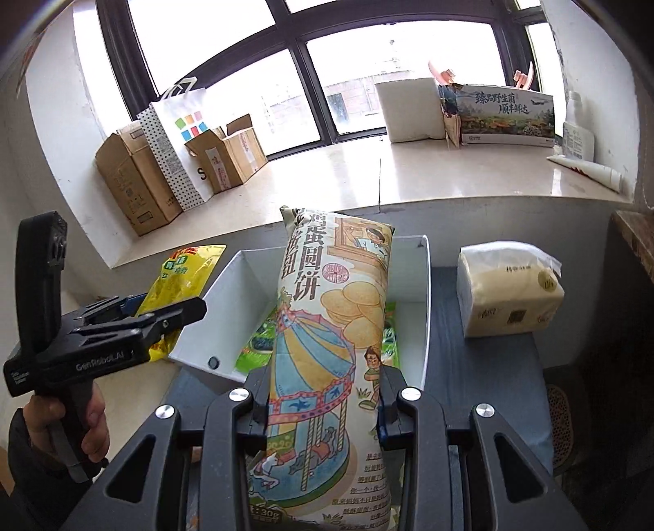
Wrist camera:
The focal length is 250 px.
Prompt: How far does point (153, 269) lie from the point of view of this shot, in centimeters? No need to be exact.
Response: That's 59 cm.

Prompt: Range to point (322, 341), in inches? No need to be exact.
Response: Estimated at 3 in.

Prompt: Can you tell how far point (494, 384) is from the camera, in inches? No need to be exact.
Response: Around 9 in.

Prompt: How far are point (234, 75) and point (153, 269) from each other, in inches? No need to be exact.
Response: About 30 in, straight-line.

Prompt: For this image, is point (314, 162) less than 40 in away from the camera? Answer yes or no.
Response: Yes

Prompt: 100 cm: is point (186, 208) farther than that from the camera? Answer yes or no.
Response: No

